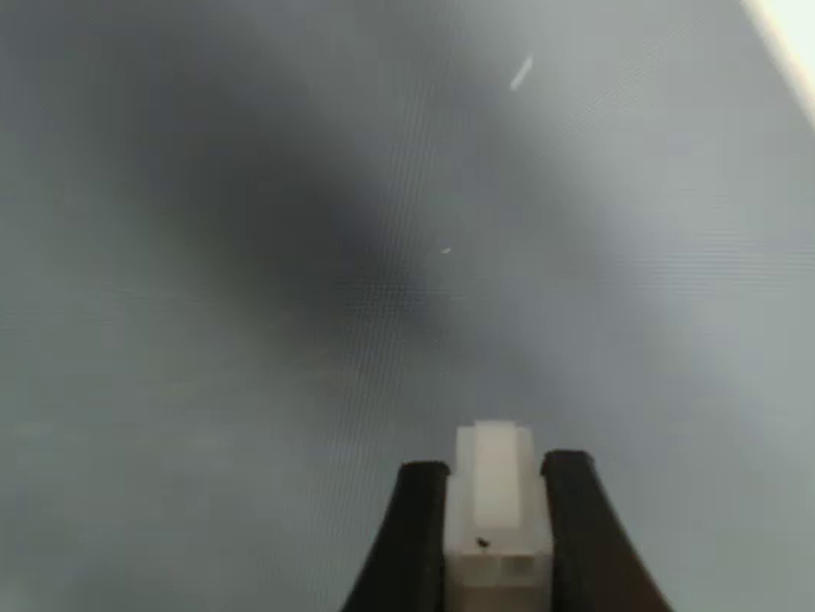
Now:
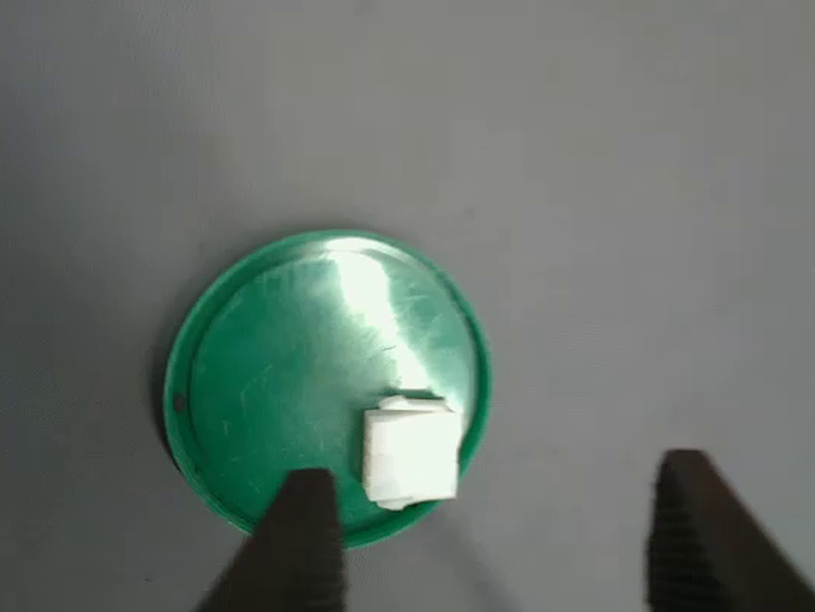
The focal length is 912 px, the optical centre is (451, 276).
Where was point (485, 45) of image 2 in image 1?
out of view
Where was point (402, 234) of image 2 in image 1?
out of view
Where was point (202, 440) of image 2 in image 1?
out of view
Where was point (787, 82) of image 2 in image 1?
out of view
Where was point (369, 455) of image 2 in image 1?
out of view
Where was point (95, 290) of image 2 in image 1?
out of view
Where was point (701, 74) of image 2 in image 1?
out of view
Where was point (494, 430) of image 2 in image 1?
out of view
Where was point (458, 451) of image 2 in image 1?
out of view
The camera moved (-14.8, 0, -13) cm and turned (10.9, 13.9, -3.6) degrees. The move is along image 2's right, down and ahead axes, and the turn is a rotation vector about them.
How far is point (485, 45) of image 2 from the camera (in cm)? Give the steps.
Same point in image 1: out of view, so can't triangulate
Depth ≈ 24.8 cm
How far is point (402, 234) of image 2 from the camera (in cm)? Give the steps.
Same point in image 1: out of view, so can't triangulate
Depth ≈ 25.1 cm
